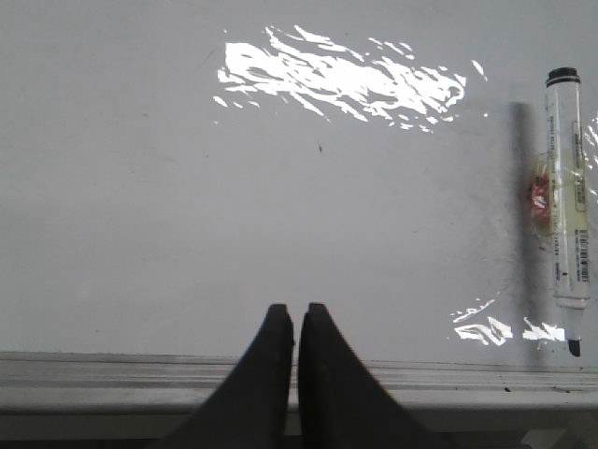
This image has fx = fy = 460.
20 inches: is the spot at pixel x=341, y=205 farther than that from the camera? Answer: No.
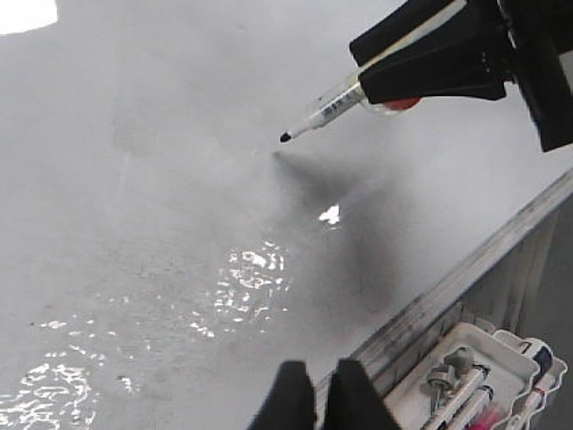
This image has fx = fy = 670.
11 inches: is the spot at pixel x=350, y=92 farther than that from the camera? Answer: Yes.
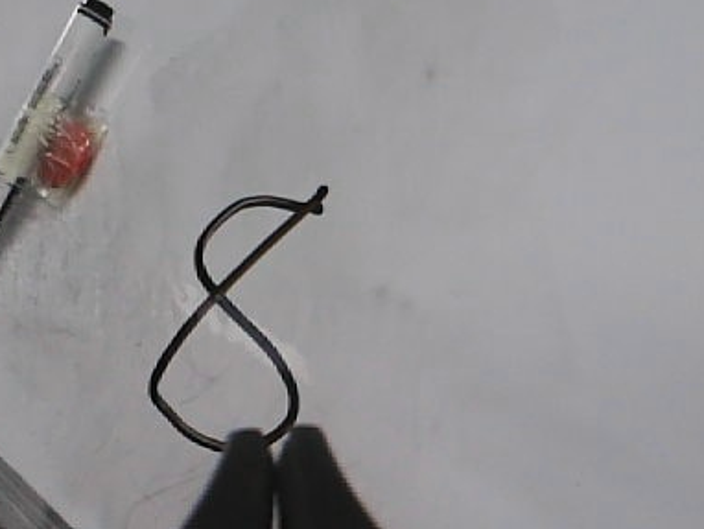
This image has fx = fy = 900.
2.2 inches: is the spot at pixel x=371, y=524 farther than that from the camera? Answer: Yes.
